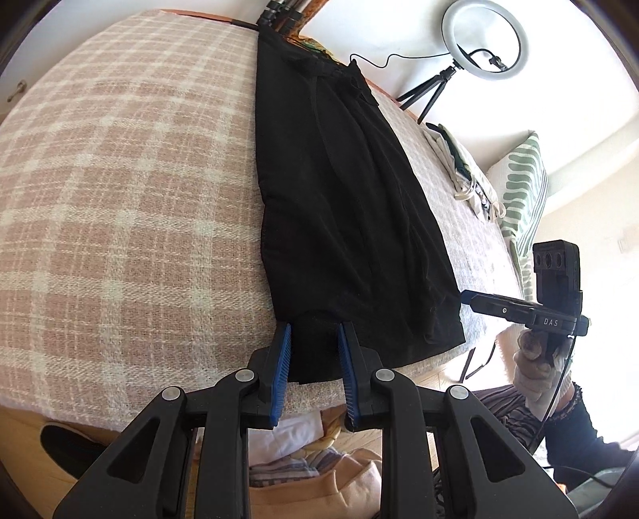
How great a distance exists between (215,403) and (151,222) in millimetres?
100

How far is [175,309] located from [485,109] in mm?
979

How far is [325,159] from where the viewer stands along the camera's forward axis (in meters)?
0.205

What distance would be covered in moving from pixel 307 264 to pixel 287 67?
289mm

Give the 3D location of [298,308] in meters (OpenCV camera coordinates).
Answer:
(-0.009, 0.024, 0.133)

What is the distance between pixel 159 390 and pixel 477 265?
1.489 ft

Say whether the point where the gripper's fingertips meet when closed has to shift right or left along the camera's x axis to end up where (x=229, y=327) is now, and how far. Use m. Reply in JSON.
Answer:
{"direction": "left", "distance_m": 0.043}

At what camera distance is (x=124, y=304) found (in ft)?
0.294

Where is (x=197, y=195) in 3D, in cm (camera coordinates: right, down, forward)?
(-7.0, -4.2, 13.2)

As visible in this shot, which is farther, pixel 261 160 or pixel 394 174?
pixel 394 174

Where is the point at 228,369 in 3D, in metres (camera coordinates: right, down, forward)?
(-0.042, 0.051, 0.107)

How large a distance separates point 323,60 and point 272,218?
0.442 m

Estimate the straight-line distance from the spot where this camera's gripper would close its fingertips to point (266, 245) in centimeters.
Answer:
5.5

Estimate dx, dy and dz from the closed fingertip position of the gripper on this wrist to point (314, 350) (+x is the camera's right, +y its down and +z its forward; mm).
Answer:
(0, 12, -3)

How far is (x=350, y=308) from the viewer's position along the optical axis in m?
0.153

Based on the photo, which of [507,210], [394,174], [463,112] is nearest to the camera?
[394,174]

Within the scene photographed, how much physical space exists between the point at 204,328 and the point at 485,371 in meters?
1.501

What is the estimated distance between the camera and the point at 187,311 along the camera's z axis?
0.351 ft

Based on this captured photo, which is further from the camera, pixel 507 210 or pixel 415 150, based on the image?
pixel 507 210

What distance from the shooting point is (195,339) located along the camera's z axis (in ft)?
0.341

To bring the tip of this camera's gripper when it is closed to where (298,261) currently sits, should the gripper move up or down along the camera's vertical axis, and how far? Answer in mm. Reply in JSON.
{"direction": "up", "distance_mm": 37}

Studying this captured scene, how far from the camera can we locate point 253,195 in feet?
0.510

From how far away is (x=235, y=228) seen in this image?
139mm

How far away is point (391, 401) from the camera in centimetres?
6.3

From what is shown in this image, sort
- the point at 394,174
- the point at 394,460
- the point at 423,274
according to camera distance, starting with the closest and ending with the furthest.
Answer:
1. the point at 394,460
2. the point at 423,274
3. the point at 394,174

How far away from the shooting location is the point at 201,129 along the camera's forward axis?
150 mm
